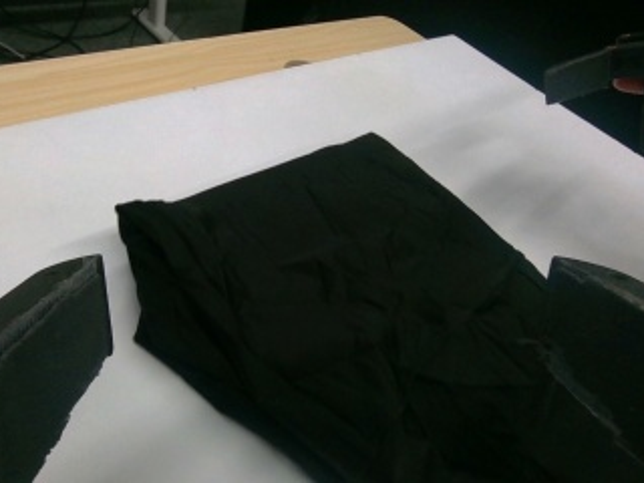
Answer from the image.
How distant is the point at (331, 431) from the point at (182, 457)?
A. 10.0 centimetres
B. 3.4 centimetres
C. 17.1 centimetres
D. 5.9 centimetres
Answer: D.
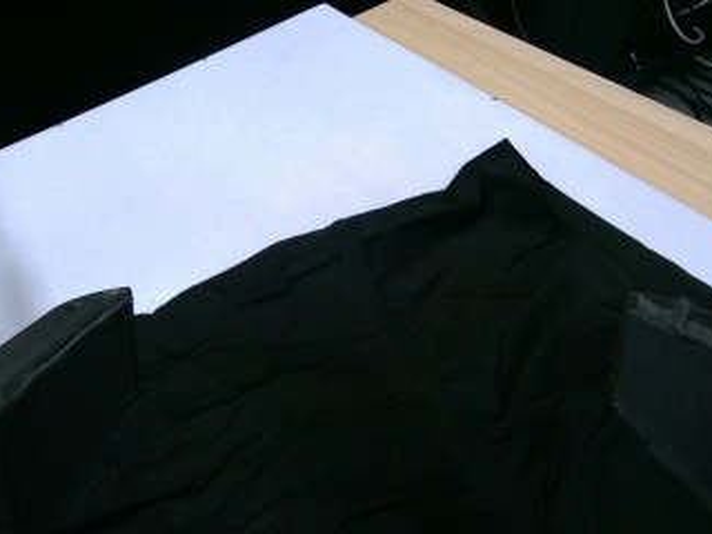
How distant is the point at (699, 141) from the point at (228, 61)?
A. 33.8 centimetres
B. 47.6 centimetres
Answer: A.
